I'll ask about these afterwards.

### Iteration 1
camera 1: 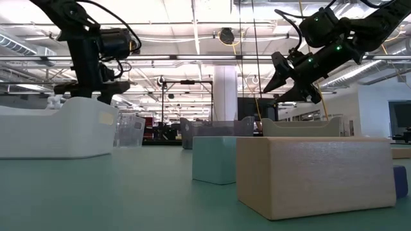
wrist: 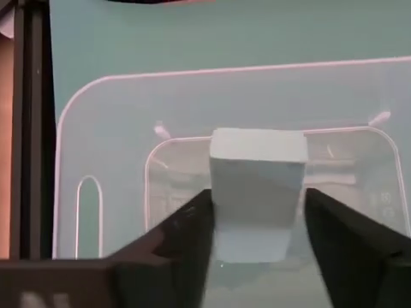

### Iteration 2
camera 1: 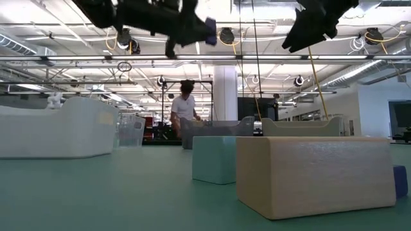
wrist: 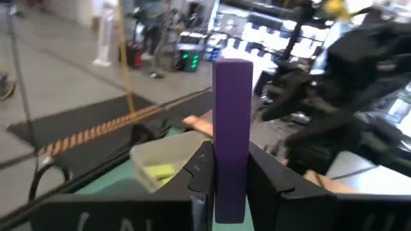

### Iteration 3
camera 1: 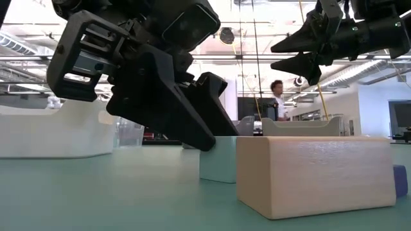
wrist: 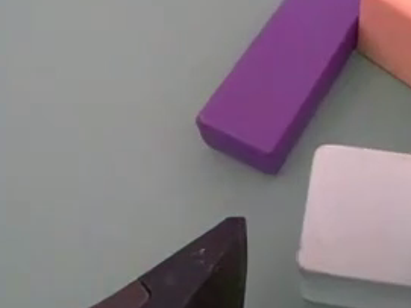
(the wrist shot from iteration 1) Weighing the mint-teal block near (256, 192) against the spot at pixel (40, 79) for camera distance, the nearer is the mint-teal block near (256, 192).
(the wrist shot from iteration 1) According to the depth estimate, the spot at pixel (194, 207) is nine centimetres from the camera.
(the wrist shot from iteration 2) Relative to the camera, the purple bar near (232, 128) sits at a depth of nine centimetres.
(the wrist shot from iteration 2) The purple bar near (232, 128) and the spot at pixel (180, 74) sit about four hundred thirty-two centimetres from each other.
